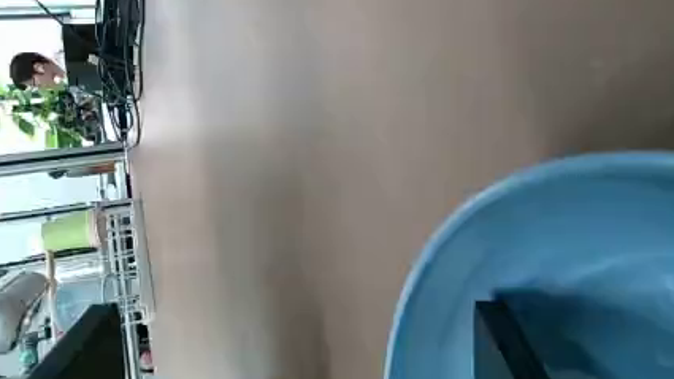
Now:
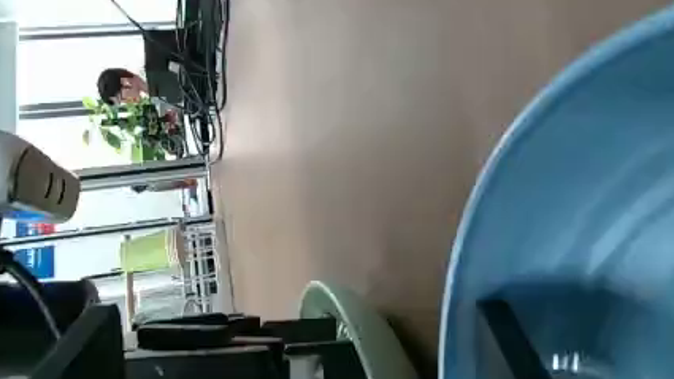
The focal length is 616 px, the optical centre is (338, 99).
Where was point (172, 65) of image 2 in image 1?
[91, 58]
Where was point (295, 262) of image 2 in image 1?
[199, 228]
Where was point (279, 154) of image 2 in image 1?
[186, 141]
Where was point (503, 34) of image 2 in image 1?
[300, 72]
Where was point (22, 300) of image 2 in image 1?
moved
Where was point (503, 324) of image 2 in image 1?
on the gripper
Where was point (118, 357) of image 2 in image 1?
on the gripper
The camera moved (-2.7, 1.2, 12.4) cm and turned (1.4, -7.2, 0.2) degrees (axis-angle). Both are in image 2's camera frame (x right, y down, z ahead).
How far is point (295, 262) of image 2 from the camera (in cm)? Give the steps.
Same point in image 1: (199, 228)
Lens distortion: small
Corrected for the turn = (199, 228) rotated by (-1.4, 7.2, -0.2) degrees = (278, 241)
Parallax in y = 241 - 262 = -21 px
Pixels from centre = 241 - 99 = 142 px
Depth = (focal length · move down - pixels from centre · move ahead) / parallax = (616 · 1.2 - 142 · 12.4) / (-21) = (739.2 - 1760.8) / (-21) = -1021.6 / (-21) = 48.6 cm
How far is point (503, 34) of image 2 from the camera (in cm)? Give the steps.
Same point in image 1: (300, 72)
Lens distortion: small
Corrected for the turn = (300, 72) rotated by (-1.4, 7.2, -0.2) degrees = (377, 87)
Parallax in x = 377 - 503 = -126 px
Pixels from centre = 377 - 338 = 39 px
Depth = (focal length · move right - pixels from centre · move ahead) / parallax = (616 · (-2.7) - 39 · 12.4) / (-126) = (-1663.2 - 483.6) / (-126) = -2146.8 / (-126) = 17.0 cm
